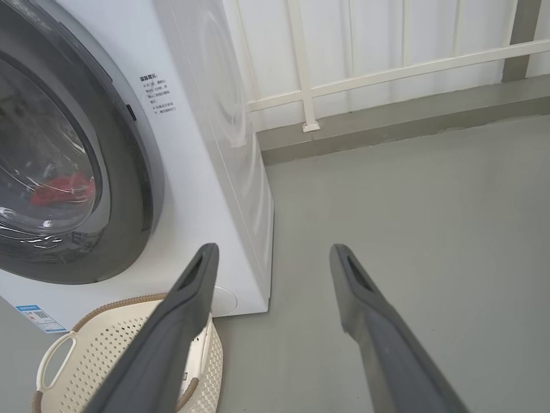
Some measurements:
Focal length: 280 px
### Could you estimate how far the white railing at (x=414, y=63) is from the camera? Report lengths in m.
About 1.136 metres.

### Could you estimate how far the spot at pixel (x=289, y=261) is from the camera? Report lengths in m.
About 0.724 metres.

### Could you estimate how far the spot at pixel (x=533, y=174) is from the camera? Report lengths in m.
About 0.765 metres.

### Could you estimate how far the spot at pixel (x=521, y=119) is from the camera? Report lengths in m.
About 1.013 metres.

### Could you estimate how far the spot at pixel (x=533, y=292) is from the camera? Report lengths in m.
About 0.516 metres.

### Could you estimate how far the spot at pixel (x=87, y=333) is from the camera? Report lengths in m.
About 0.530 metres.

